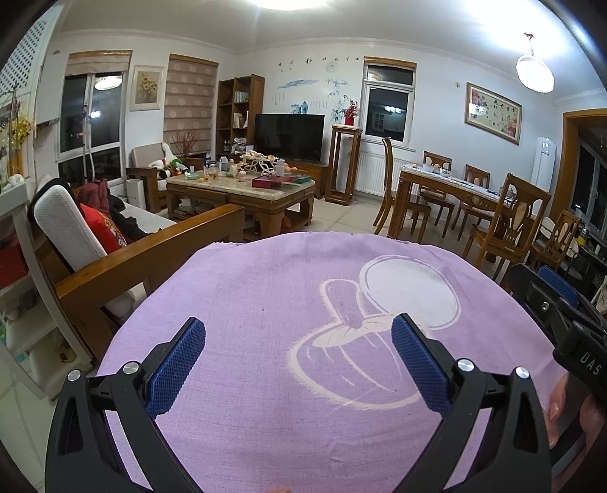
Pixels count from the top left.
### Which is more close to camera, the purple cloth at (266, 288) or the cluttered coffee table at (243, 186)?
The purple cloth is closest.

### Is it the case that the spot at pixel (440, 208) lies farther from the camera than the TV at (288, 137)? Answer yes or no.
no

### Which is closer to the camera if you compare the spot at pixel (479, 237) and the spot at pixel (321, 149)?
The spot at pixel (479, 237) is nearer the lens.

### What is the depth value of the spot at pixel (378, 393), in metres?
0.19 metres.

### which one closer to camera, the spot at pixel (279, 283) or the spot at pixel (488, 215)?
That's the spot at pixel (279, 283).

